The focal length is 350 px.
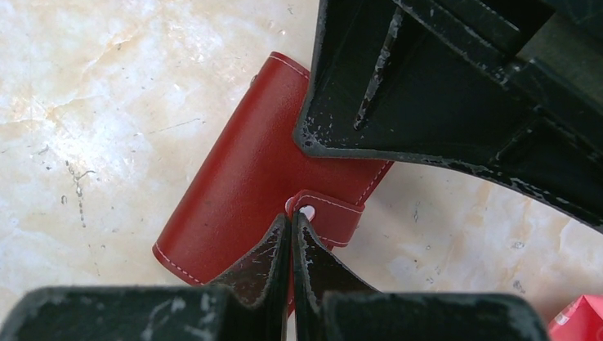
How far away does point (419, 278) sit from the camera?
0.20 m

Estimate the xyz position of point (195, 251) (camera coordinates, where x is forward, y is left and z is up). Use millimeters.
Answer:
(151, 45, -35)

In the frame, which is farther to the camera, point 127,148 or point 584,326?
point 584,326

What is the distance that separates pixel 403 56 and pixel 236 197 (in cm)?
8.9

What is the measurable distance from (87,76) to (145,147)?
0.135 ft

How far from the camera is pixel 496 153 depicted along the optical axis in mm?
83

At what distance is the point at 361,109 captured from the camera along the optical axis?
0.11 m

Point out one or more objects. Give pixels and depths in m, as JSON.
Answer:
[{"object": "pale snap", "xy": [306, 213], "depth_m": 0.149}]

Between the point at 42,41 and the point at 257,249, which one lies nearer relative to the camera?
the point at 257,249

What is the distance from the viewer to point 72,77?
16.2 cm

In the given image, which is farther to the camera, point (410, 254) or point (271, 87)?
point (410, 254)

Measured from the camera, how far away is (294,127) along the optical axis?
0.489ft

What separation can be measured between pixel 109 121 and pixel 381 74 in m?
0.13

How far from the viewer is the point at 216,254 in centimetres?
15.2

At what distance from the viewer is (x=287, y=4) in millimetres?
174

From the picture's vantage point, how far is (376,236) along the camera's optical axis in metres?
0.19

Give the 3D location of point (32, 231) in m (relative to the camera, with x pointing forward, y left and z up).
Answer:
(0.164, 0.127, -0.029)

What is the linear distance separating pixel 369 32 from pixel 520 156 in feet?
0.17
